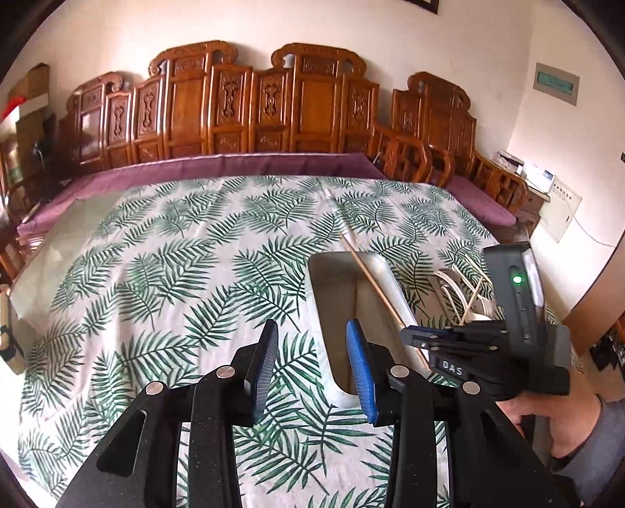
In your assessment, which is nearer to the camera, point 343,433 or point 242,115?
point 343,433

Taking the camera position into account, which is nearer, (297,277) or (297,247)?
(297,277)

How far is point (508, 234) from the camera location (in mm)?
1075

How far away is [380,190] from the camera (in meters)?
0.69

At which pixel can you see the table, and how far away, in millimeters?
(164, 273), 354 millimeters

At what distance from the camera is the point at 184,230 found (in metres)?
0.45

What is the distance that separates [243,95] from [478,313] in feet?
4.40

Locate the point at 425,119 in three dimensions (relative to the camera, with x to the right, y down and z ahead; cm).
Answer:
(70.4, -85.1, 124.1)

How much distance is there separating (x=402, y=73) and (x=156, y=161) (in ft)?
5.02

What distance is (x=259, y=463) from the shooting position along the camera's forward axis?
173mm

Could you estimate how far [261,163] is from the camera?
104.9 centimetres

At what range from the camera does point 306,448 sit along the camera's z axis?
193 mm

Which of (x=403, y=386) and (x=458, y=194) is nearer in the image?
(x=403, y=386)

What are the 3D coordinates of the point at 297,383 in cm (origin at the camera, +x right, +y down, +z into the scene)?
(-1.7, 14.9, 25.3)

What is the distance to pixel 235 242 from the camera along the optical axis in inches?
17.04

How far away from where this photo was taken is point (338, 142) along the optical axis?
124.9 centimetres

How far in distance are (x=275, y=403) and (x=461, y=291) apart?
0.35m

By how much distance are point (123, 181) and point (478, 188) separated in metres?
2.02
